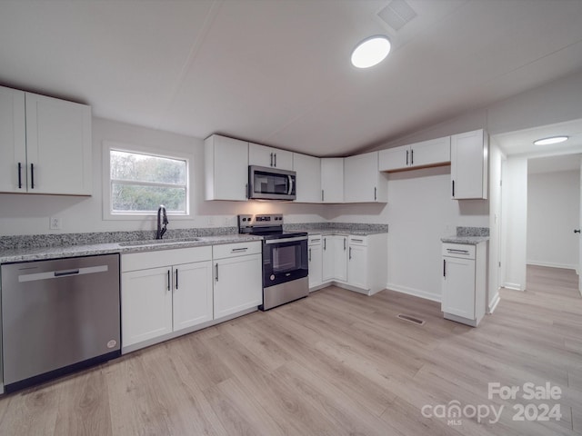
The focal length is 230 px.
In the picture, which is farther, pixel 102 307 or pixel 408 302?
pixel 408 302

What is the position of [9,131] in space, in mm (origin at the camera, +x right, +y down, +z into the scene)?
(-2197, -678, 1830)

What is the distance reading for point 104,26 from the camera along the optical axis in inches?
59.2

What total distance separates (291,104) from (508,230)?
4078mm

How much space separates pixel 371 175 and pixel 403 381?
2828 mm

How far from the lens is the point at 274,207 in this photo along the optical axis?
393 cm

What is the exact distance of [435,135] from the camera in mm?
3381

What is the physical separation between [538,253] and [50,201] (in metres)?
8.69

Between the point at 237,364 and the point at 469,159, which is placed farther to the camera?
the point at 469,159

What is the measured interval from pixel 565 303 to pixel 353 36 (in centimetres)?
437

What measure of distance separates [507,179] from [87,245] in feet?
19.0

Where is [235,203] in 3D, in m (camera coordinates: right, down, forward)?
(-0.82, -0.21, 3.44)

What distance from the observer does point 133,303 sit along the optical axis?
83.0 inches

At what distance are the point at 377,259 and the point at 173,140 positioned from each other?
11.1 ft

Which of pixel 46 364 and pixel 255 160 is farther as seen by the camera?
pixel 255 160

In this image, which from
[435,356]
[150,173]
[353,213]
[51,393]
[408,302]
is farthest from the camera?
[353,213]

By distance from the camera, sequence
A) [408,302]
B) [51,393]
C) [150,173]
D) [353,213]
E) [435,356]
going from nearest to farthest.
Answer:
[51,393] < [435,356] < [150,173] < [408,302] < [353,213]

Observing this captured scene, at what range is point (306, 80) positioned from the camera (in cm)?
228

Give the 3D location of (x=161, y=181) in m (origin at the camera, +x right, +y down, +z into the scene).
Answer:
(-1.59, -0.45, 2.88)

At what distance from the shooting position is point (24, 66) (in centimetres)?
172

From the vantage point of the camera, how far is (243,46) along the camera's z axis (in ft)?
5.92

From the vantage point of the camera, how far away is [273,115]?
2.81m

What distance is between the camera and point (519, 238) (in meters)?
3.76
